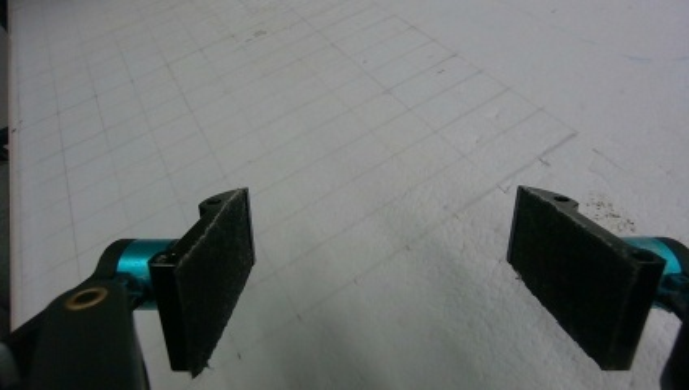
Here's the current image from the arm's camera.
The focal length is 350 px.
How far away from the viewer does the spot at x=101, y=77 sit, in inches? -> 9.2 inches
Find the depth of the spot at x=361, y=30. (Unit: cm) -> 22.6 centimeters
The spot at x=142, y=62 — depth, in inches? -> 9.4 inches
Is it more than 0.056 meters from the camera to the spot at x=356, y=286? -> Yes
